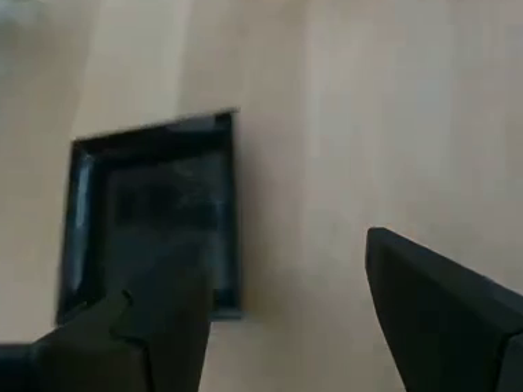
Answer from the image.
[INFO] finger-to-square plate @ column 156, row 220 gap: 5.8 cm
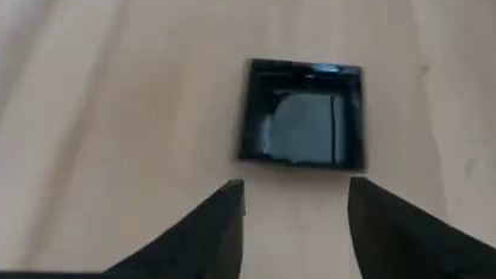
[INFO] finger-to-small square black plate @ column 304, row 115 gap: 9.2 cm
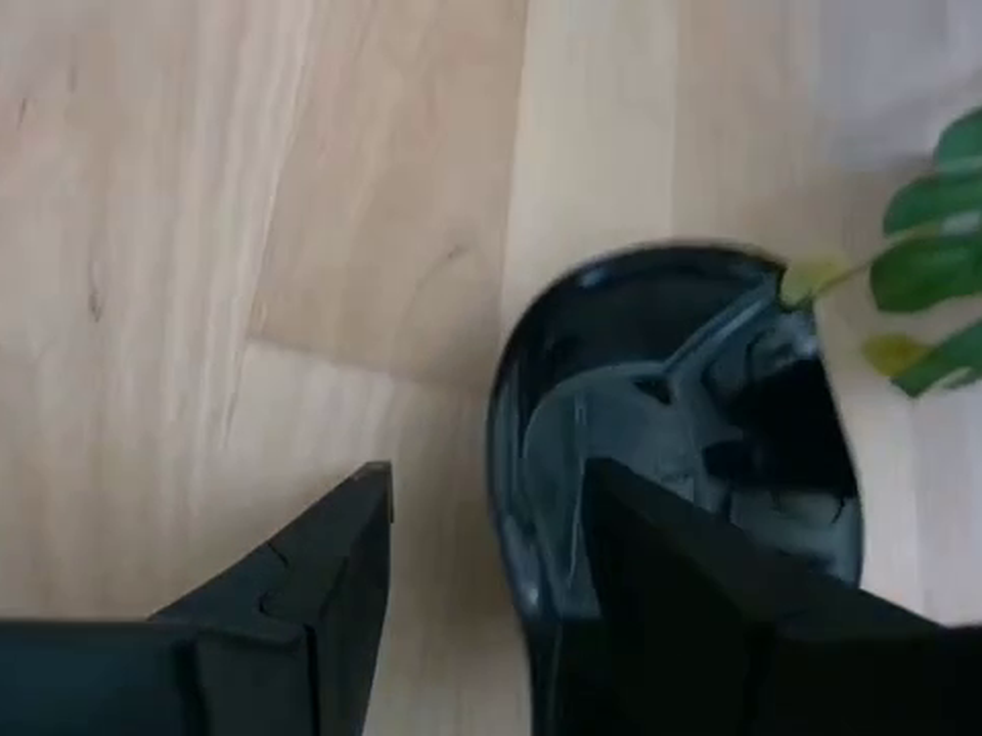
[INFO] finger-to-plant @ column 968, row 266 gap: 11.8 cm
